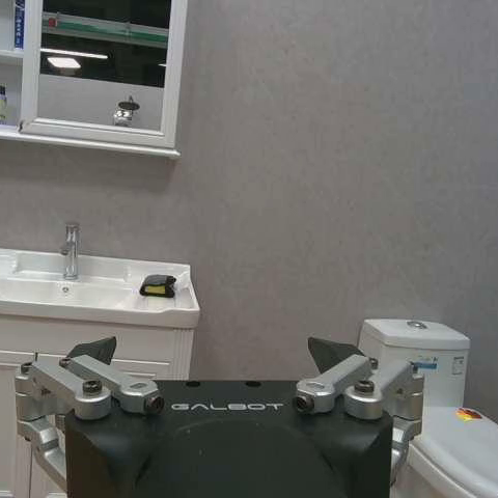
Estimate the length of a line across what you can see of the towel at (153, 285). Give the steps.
Actual size ≈ 9.7 cm
Endpoints: (142, 284), (174, 287)
Size in the image = √((174 - 142)² + (287 - 284)²) = 32 px
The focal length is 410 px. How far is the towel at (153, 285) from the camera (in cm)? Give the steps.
Distance from the camera = focal length · actual size / size in the image = 410 · 9.7 / 32 = 124.3 cm
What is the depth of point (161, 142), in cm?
127.0
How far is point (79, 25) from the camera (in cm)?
122.5
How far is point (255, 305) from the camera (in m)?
1.486
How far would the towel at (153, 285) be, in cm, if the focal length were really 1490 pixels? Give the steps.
Distance from the camera = focal length · actual size / size in the image = 1490 · 9.7 / 32 = 451.7 cm
